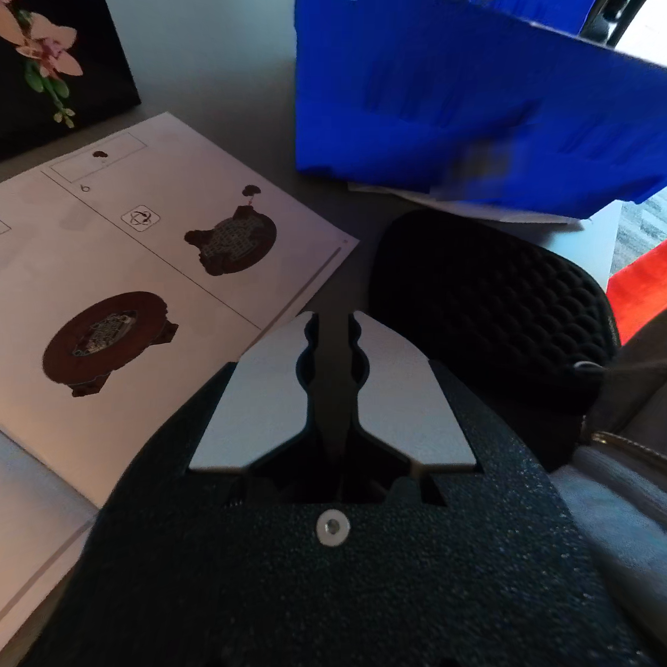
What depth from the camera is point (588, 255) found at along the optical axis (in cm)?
25.6

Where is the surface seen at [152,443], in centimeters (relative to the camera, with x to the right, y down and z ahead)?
(-4.5, 2.7, 6.9)

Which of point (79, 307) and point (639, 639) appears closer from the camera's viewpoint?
point (639, 639)

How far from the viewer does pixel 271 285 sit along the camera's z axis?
17.1cm

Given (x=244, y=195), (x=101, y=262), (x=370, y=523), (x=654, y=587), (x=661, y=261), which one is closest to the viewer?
(x=370, y=523)

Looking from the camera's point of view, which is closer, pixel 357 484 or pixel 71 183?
pixel 357 484

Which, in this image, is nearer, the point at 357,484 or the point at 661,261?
the point at 357,484

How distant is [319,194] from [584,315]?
208 millimetres

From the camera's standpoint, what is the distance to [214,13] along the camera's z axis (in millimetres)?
279

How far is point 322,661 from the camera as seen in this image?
37mm

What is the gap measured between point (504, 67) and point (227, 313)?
0.196 metres

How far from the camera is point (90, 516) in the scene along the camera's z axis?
0.110m

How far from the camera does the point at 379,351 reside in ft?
0.324

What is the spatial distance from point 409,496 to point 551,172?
25.8 cm

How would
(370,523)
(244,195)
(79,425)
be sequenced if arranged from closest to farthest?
1. (370,523)
2. (79,425)
3. (244,195)

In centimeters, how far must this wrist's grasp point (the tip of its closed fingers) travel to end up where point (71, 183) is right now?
17.8

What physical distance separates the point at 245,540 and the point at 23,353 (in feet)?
0.495

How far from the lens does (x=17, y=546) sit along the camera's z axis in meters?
0.102

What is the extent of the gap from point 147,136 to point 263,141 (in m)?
0.080

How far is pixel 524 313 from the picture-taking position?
183mm

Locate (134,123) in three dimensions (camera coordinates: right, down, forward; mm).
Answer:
(-141, -148, 198)

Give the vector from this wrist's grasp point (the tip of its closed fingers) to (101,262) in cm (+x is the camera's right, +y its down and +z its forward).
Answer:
(-12.6, -3.0, 0.8)

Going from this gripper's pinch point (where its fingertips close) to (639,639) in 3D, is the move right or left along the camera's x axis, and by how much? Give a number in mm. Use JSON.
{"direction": "right", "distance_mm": 92}

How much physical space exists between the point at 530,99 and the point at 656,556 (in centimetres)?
21.6

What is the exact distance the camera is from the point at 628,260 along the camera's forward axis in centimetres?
141.8

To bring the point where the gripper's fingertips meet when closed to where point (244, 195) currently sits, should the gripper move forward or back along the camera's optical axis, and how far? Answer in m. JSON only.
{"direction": "forward", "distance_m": 0.051}

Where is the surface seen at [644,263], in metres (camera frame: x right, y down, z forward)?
(0.950, -0.214, 0.854)
